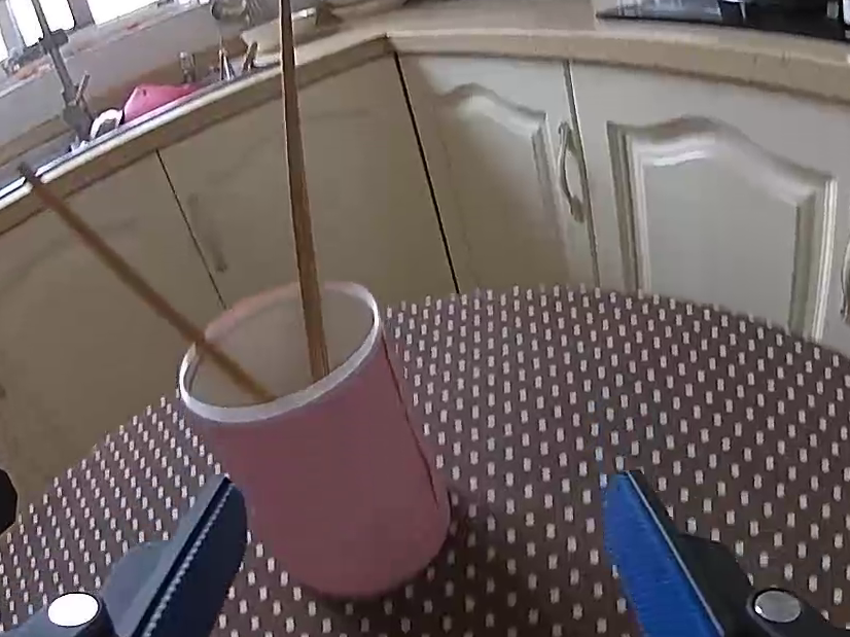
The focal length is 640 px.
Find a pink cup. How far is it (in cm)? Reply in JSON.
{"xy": [339, 481], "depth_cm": 22.0}
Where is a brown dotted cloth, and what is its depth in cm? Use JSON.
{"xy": [842, 490], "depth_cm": 23.1}
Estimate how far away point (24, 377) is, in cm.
86.7
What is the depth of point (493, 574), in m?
0.252
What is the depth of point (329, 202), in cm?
107.8
